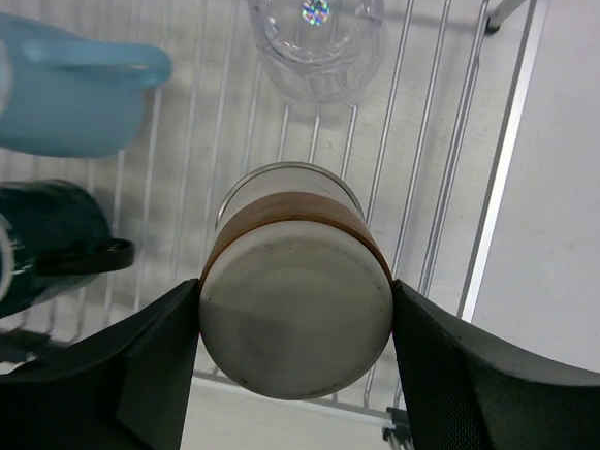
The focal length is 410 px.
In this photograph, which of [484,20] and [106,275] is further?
[106,275]

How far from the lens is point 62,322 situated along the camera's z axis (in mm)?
379

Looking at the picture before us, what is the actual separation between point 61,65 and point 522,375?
24.6 centimetres

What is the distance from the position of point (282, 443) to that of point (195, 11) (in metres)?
0.39

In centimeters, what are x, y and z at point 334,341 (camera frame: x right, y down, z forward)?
(1.1, 3.9, 13.6)

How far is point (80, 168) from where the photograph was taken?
1.157ft

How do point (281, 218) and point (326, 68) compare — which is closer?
point (281, 218)

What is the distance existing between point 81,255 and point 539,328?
13.99 inches

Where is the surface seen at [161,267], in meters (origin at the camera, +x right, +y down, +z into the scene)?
(-0.123, 0.038, 0.361)

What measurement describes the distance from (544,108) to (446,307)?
17.5 cm

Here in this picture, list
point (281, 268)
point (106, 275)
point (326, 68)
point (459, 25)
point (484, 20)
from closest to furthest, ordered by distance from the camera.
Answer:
point (281, 268), point (326, 68), point (484, 20), point (459, 25), point (106, 275)

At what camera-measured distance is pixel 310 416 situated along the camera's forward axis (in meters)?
0.37

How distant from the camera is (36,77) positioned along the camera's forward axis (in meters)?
0.20

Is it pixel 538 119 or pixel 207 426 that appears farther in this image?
pixel 207 426

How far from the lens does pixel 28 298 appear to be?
246 millimetres

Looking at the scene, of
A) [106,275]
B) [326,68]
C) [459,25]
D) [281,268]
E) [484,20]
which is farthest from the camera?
[106,275]

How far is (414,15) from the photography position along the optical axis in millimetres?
310

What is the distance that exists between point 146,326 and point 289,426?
0.33 meters

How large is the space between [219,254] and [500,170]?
17.3 cm

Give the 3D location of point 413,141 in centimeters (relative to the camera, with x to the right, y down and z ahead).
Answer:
(9.1, -6.6, 32.5)

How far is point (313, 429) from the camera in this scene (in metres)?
0.37

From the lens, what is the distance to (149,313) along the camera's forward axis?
0.10 m

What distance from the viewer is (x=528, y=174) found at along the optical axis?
320mm
